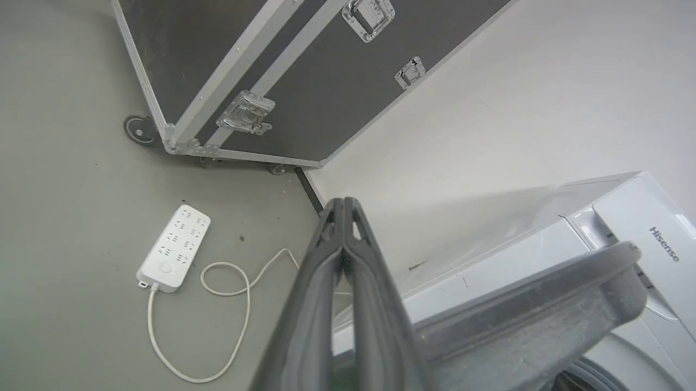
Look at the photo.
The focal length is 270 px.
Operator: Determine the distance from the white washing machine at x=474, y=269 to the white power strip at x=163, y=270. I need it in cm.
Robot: About 67.1 cm, straight-line.
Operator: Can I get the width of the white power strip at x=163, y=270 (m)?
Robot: The white power strip at x=163, y=270: about 0.095 m.
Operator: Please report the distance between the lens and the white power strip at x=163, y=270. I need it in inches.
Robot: Around 23.7 in.
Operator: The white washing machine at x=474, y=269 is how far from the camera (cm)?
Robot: Depth: 49.1 cm.
